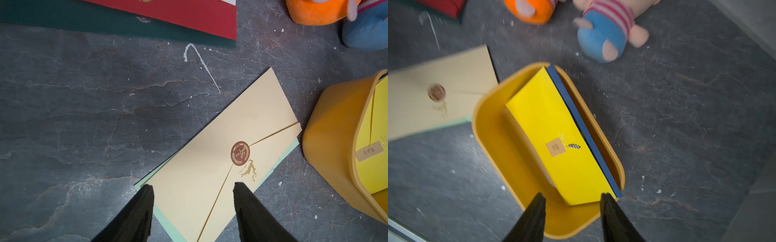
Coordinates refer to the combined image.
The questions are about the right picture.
* **TCP to the yellow envelope near 556,133 along tool axis:** 13 cm
* **sideways move to the yellow envelope near 556,133:** left 3 cm
